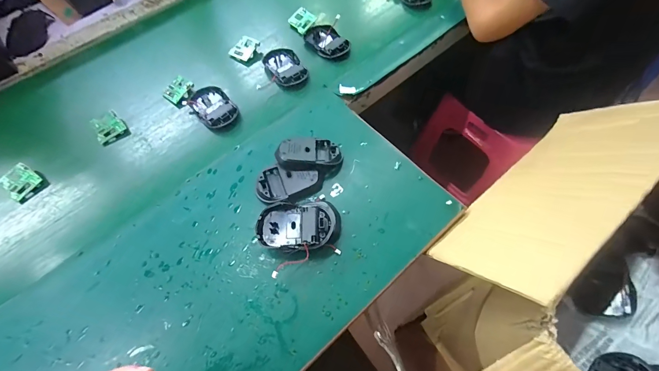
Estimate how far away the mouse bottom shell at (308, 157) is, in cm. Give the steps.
Edge pixels: (275, 152), (343, 157)
True size ≈ 10.0 cm
Size in pixels = √((343 - 275)² + (157 - 152)²) = 68 px
Focal length ≈ 320 px
Distance = focal length × true size / size in pixels = 320 × 10.0 / 68 = 47.1 cm
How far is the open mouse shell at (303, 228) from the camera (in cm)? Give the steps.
Edge pixels: (255, 228), (341, 224)
True size ≈ 11.1 cm
Size in pixels = √((341 - 255)² + (228 - 224)²) = 86 px
Distance = focal length × true size / size in pixels = 320 × 11.1 / 86 = 41.3 cm
